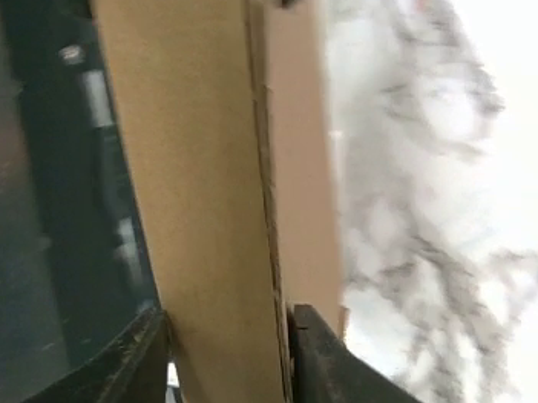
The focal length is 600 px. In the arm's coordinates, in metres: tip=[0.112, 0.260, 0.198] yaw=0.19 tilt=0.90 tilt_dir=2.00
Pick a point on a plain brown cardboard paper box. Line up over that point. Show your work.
Plain brown cardboard paper box: pixel (198, 39)
Spot straight below the gripper: (230, 317)
Offset right in the picture ~ 0.010 m (measured in the arm's xy plane; from this camera angle, the point appears left of the landing spot)
Offset up in the picture ~ 0.054 m
Picture right, in the arm's axes = (cos(yaw), sin(yaw)) = (cos(0.19), sin(0.19)) = (0.982, 0.189)
Picture up, in the arm's axes = (-sin(yaw), cos(yaw)) = (-0.189, 0.982)
Move = offset right * picture right + offset up * picture up = 0.010 * (0.982, 0.189) + 0.054 * (-0.189, 0.982) = (0.000, 0.055) m
Target = tip + move = (0.112, 0.260) + (0.000, 0.055) = (0.112, 0.315) m
Length of the move = sqrt(0.000**2 + 0.055**2) = 0.055 m
Lined up before the move (within 0.02 m)? 0.055 >= 0.02, so no
